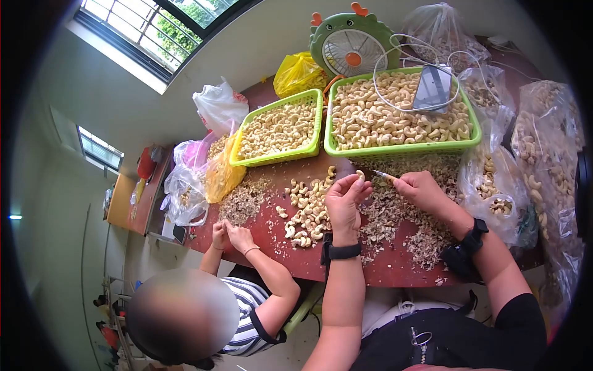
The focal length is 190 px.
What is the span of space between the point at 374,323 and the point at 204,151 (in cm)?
100.5

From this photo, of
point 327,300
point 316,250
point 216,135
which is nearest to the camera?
point 327,300

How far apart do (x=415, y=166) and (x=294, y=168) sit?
1.104ft

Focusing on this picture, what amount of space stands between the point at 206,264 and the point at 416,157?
0.69m

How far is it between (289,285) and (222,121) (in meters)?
0.76

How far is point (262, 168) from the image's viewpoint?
0.63m

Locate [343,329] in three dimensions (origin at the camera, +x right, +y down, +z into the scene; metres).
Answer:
(0.075, 0.247, 0.278)

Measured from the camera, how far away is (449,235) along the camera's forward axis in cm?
28.2

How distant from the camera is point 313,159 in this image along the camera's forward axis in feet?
1.78

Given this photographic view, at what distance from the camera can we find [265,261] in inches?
16.92

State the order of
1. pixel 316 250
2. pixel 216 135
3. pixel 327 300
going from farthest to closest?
pixel 216 135 → pixel 316 250 → pixel 327 300

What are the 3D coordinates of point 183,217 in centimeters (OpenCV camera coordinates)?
(-49.0, 9.4, 67.2)

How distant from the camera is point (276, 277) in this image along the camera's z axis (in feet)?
1.34

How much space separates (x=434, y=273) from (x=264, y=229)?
0.45m

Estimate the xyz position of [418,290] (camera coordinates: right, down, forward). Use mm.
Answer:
(281, 231, 352)

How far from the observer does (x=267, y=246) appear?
0.51 meters

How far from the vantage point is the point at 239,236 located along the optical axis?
45.8 centimetres

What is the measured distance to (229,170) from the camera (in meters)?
0.63

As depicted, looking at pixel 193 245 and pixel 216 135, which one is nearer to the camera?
pixel 193 245

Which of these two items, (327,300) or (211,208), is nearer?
(327,300)

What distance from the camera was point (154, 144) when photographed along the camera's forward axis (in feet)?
5.10

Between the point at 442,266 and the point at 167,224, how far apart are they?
205.3cm
